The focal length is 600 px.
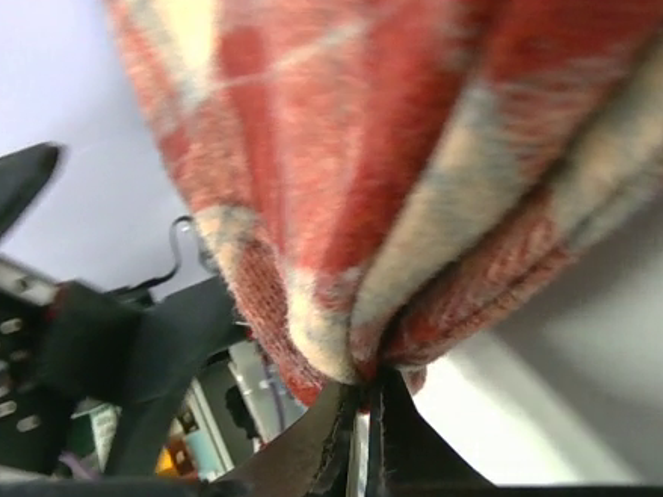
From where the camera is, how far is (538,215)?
0.089 meters

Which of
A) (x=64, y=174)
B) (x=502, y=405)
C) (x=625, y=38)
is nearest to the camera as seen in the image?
(x=625, y=38)

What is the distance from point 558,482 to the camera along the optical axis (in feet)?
0.457

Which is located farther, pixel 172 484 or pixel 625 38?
pixel 625 38

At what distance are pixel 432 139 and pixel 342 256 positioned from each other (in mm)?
28

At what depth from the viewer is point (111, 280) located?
2.706 feet

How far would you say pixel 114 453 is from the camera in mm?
260

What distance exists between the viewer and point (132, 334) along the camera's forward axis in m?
0.296

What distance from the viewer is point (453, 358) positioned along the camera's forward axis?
6.66 inches

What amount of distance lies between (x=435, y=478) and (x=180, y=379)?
8.03 inches

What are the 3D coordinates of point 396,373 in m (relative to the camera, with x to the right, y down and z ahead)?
(0.014, 0.027, 0.125)

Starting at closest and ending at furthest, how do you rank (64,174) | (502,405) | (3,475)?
(502,405), (3,475), (64,174)

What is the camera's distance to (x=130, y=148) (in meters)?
0.744

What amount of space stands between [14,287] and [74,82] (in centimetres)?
47.2

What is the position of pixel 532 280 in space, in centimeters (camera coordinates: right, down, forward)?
(3.3, 0.5, 9.7)

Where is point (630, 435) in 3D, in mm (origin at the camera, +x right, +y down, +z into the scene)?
(55, 34, 103)

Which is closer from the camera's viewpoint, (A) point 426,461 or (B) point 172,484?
(B) point 172,484

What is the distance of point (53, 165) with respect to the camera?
203 mm

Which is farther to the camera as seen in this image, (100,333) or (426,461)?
(100,333)

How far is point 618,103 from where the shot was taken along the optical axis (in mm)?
76

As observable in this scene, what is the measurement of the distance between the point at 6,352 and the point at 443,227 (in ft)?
0.752

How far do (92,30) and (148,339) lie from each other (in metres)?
0.486
